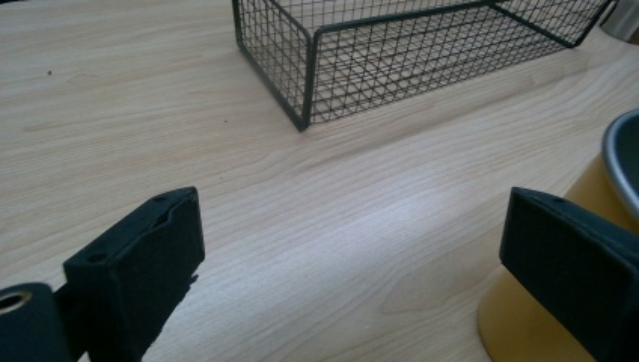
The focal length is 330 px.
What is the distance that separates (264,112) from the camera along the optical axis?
0.880 feet

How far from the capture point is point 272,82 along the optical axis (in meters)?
0.28

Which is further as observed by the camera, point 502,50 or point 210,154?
point 502,50

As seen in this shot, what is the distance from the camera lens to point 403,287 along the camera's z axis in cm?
18.2

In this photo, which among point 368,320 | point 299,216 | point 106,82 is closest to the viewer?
point 368,320

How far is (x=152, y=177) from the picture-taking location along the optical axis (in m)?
0.22

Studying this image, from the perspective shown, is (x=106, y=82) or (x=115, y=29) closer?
(x=106, y=82)

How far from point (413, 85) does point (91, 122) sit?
10.75 inches

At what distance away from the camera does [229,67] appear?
30.6cm

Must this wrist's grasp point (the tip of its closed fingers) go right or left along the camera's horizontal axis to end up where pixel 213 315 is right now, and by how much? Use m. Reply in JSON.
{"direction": "left", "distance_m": 0.063}

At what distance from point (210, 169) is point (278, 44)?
0.18 meters

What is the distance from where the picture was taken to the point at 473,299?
7.10 inches

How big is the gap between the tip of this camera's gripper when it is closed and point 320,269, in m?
0.08

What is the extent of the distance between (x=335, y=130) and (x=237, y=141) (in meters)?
0.08

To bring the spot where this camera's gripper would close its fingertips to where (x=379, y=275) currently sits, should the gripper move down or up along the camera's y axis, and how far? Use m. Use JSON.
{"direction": "down", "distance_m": 0.046}

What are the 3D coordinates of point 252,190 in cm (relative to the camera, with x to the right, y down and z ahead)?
(-4.4, 0.6, 21.6)

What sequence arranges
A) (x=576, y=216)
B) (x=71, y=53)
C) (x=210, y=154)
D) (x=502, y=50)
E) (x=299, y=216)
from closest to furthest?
1. (x=576, y=216)
2. (x=299, y=216)
3. (x=210, y=154)
4. (x=71, y=53)
5. (x=502, y=50)

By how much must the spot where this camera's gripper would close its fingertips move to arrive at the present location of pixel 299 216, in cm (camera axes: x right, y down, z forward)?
(-2.3, 1.5, 9.3)

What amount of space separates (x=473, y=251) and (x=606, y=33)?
1.413ft

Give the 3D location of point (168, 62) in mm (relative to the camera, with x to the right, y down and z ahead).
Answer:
(-142, -111, 305)

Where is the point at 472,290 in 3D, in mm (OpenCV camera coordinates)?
(86, 61, 184)

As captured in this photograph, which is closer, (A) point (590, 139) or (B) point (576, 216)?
(B) point (576, 216)

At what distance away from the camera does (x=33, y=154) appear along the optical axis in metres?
0.22

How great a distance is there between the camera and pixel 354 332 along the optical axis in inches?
6.47

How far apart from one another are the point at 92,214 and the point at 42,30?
25.7 cm

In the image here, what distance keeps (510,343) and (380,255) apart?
75 millimetres

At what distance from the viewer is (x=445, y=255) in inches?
7.75
